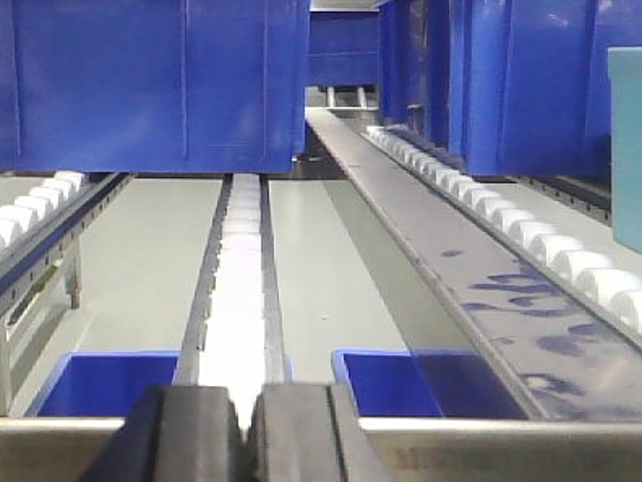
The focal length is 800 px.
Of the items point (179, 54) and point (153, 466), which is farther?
point (179, 54)

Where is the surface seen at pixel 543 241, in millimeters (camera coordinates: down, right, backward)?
(0, 119, -450)

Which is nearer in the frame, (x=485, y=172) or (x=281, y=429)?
(x=281, y=429)

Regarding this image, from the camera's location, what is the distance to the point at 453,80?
69.3 cm

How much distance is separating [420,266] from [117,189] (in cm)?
38.2

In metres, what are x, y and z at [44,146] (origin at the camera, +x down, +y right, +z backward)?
(-0.079, -0.231, -0.647)

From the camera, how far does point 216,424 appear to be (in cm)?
9.8

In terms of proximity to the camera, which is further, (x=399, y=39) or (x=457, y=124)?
(x=399, y=39)

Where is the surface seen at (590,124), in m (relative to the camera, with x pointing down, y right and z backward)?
(-0.094, 0.213, -0.667)

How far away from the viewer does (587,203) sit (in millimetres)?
611

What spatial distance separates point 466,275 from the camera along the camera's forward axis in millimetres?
348

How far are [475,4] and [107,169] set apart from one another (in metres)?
0.325

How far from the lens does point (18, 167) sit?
2.161 feet

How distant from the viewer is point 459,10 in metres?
0.665

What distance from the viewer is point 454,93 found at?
2.270 ft

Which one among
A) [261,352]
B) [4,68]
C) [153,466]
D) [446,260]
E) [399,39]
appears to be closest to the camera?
[153,466]

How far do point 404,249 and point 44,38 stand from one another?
366 mm

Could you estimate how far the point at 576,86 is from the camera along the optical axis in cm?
66.2

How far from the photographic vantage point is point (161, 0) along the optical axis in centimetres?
60.6

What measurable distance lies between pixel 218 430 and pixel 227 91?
1.857 ft

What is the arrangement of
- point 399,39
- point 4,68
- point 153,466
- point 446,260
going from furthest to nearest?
point 399,39
point 4,68
point 446,260
point 153,466

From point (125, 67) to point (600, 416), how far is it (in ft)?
1.627

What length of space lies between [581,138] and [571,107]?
0.026 m
